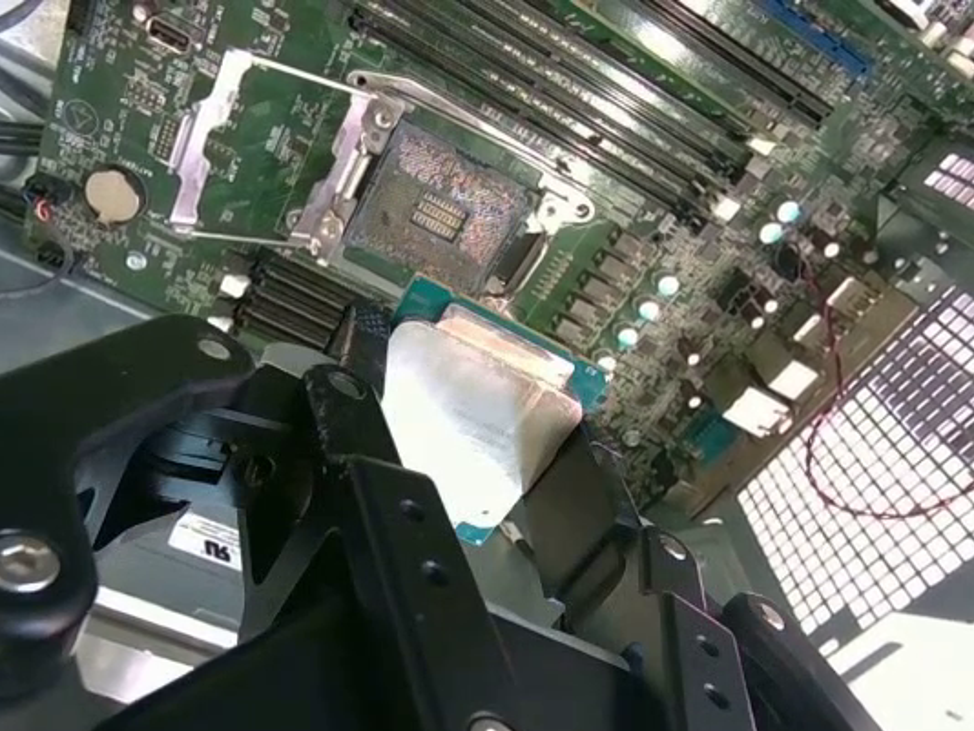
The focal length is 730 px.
The chip is roughly 0.06 metres across.
